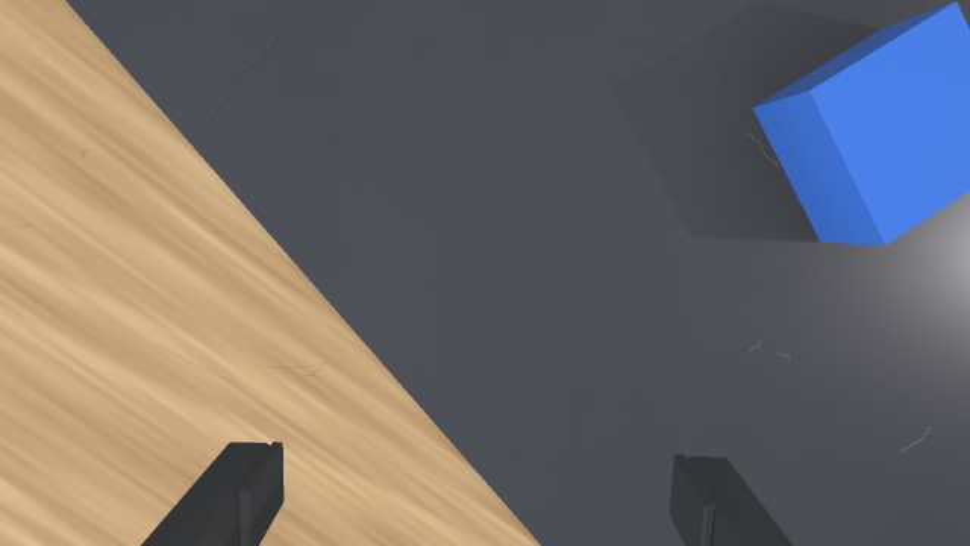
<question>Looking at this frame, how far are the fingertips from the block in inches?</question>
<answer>6.4 inches.</answer>
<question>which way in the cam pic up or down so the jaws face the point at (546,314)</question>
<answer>Go up.</answer>
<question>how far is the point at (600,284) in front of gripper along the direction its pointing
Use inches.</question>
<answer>3.9 inches along the approach axis.</answer>
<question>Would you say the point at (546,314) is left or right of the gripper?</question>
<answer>Going by the photo, right.</answer>
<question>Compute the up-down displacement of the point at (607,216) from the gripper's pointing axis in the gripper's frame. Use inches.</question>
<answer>Moving 1.7 inches up aligns it.</answer>
